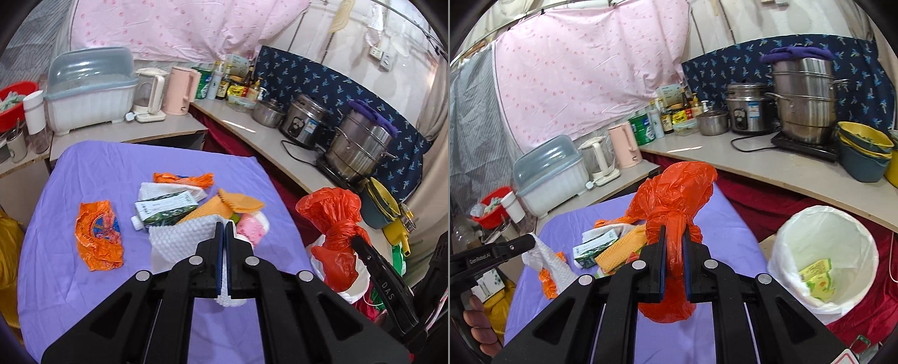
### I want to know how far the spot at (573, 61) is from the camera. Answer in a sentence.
The spot at (573, 61) appears at a camera distance of 65.3 centimeters.

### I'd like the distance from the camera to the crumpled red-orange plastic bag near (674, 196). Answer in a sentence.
The camera is separated from the crumpled red-orange plastic bag near (674, 196) by 13.3 centimeters.

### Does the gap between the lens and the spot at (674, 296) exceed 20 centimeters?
No.

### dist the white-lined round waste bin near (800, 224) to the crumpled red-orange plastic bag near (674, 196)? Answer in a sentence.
Measured in 3D, the distance from the white-lined round waste bin near (800, 224) to the crumpled red-orange plastic bag near (674, 196) is 33.3 centimeters.

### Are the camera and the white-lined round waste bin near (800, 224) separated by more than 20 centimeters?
Yes.

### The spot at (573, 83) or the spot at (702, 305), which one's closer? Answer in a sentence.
Between the spot at (702, 305) and the spot at (573, 83), the lens is nearest to the spot at (702, 305).

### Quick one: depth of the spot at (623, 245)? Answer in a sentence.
The distance between the lens and the spot at (623, 245) is 34.5 centimeters.

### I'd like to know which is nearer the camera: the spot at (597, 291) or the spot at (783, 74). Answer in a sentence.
Of the spot at (597, 291) and the spot at (783, 74), the lower depth value goes to the spot at (597, 291).

